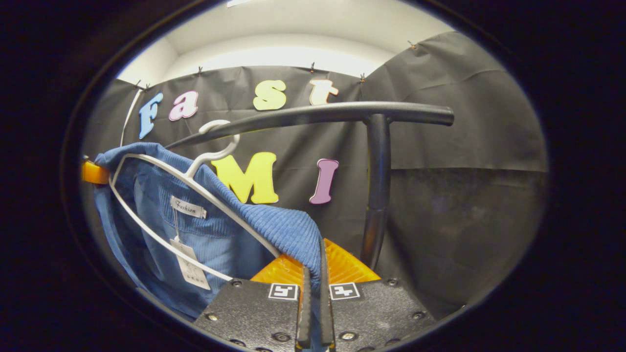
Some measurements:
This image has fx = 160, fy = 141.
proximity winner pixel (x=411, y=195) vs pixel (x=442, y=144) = pixel (x=442, y=144)
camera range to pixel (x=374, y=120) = 118 mm
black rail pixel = (x=313, y=115)
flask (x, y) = not visible
